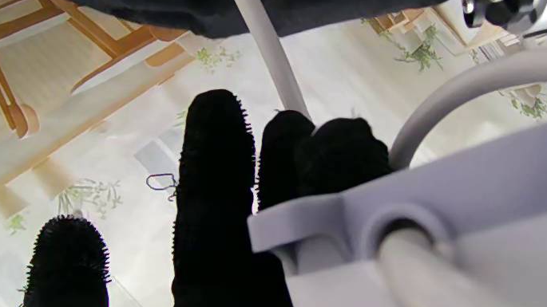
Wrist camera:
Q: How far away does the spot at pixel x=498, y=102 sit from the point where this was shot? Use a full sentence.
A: The spot at pixel x=498, y=102 is at a depth of 96.7 cm.
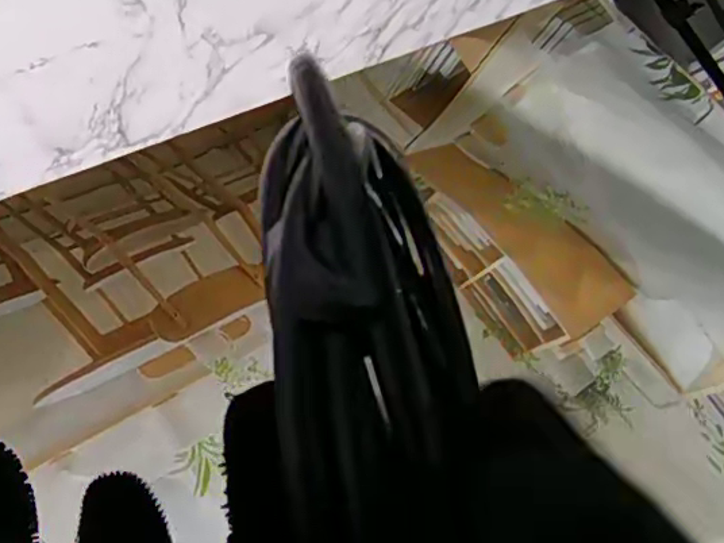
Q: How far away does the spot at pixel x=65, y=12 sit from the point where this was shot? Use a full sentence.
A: The spot at pixel x=65, y=12 is at a depth of 36.9 cm.
